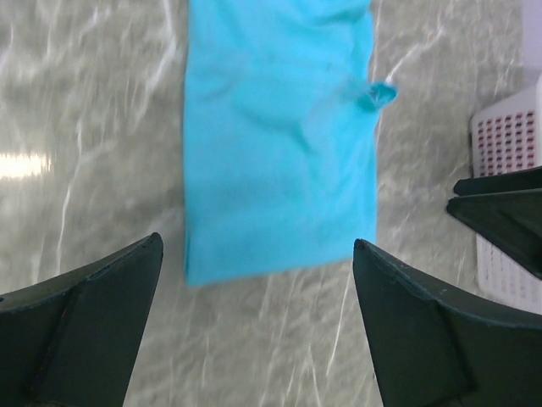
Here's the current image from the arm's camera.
**Question:** Distance of the shirt at (279, 162) from the lens? A rough figure will do. Answer in a sentence.
**Answer:** It's about 31cm away.

**Question:** Am I right that the small bunched tuck at (377, 95) is closer to the camera than the white basket at (508, 144), or not? Return a boolean.
**Answer:** true

**Question:** Camera-to-point at (417, 101) range? A rough figure will do. Tell me briefly.
**Answer:** Depth: 43cm.

**Question:** Let me know the depth of the point at (58, 16). A rough figure will do. Tell me briefly.
**Answer:** 23cm from the camera.

